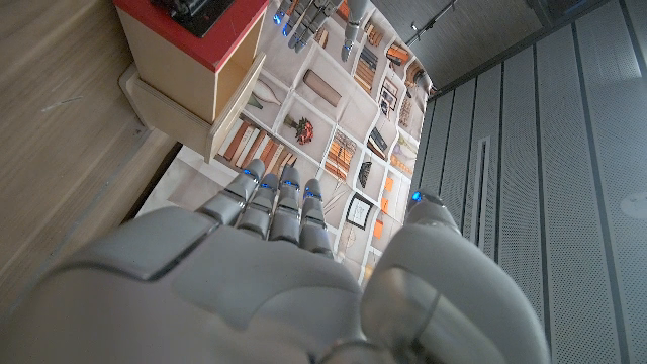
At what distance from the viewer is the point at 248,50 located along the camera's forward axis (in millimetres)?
311

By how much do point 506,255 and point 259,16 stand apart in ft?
5.030

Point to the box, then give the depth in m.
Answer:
(192, 61), 0.205 m

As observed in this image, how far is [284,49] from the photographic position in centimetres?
80.1

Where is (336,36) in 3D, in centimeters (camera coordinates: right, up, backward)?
(7.0, 57.4, -92.7)

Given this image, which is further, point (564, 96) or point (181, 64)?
point (564, 96)

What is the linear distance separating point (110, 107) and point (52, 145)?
0.070 meters

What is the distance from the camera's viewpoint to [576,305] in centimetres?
92.8

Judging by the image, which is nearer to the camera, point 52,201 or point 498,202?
point 52,201

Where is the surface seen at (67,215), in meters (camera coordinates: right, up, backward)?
(-0.334, -0.035, -0.297)

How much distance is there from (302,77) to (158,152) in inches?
21.11

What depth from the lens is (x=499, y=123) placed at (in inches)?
64.47

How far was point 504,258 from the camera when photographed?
1.209 m

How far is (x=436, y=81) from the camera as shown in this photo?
7.748 ft

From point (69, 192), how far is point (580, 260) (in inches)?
64.39

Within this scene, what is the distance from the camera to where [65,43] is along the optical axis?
17.0cm

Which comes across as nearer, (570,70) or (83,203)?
(83,203)

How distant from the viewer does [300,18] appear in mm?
450
